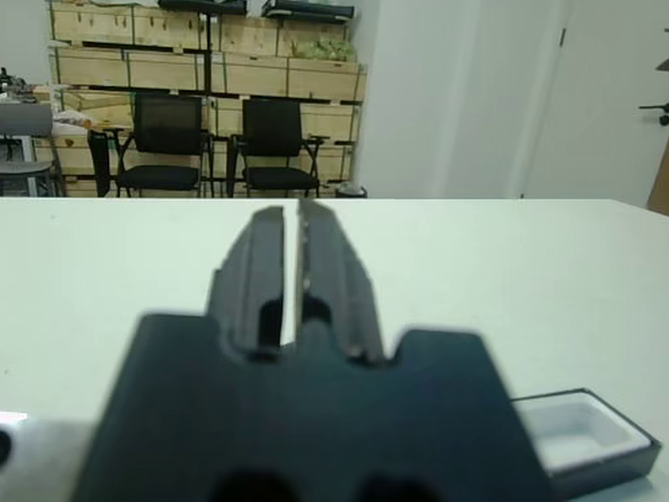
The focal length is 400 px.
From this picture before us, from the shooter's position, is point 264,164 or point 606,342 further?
point 264,164

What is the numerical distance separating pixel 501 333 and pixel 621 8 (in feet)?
9.603

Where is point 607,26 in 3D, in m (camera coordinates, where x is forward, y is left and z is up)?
(2.511, -1.602, 1.328)

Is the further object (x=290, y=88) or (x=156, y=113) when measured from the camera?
(x=290, y=88)

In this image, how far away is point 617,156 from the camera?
2487mm

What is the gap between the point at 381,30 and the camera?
8.846 feet

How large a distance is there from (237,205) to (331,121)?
248.3 cm

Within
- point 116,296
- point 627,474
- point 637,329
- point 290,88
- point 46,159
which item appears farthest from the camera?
point 290,88

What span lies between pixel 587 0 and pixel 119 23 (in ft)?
9.574

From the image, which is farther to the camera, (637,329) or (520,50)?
(520,50)

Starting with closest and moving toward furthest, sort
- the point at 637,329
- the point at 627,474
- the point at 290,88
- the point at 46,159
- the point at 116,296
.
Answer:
the point at 627,474 < the point at 116,296 < the point at 637,329 < the point at 46,159 < the point at 290,88

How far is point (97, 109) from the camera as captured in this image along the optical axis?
2331 mm

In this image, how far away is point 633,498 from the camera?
0.699ft

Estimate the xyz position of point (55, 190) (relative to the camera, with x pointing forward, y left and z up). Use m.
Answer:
(2.220, 1.685, 0.368)

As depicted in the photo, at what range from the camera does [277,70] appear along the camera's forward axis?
273.1cm

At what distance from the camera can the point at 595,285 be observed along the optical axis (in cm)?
48.0

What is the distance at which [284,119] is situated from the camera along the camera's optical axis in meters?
2.595

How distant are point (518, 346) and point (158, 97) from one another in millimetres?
2463

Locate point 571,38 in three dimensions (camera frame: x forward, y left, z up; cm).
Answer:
(275.6, -152.6, 138.3)

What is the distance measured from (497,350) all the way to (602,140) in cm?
277.9

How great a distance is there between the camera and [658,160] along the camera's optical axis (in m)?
2.262

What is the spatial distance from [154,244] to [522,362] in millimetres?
386

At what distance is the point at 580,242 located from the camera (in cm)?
63.9
